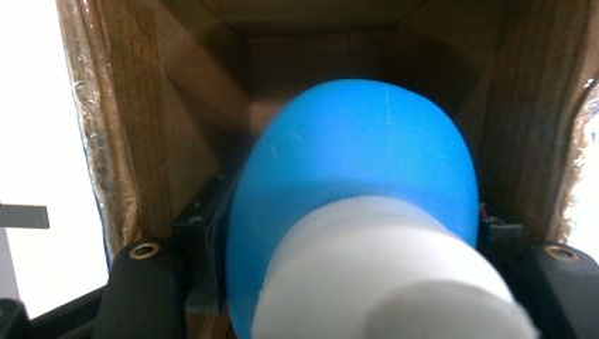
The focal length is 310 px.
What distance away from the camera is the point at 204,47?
0.100m

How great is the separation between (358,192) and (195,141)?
2.17 inches

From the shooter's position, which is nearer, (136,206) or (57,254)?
(136,206)

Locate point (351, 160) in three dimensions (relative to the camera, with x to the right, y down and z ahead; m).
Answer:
(0.011, -0.002, 0.065)

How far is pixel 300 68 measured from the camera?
0.692 ft

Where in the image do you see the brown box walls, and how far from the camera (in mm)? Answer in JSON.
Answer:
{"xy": [163, 127], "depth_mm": 74}

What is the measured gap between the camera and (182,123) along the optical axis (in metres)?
0.085

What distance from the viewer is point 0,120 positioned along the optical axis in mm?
246

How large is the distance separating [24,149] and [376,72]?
0.940 feet

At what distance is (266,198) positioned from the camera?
0.222 ft

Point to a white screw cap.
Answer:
(382, 281)

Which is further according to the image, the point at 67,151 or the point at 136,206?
the point at 67,151

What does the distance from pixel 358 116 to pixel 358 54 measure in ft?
0.524

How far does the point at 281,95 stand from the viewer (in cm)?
21.6

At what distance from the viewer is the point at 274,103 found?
0.715 ft

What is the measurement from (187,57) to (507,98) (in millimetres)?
83

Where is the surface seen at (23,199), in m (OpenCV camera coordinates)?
(-0.238, 0.026, 0.262)

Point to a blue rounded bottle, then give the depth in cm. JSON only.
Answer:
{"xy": [353, 154], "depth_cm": 6.5}

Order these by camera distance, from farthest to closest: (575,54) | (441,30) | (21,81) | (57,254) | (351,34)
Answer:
(57,254), (21,81), (351,34), (441,30), (575,54)

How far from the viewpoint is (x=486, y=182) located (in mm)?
78
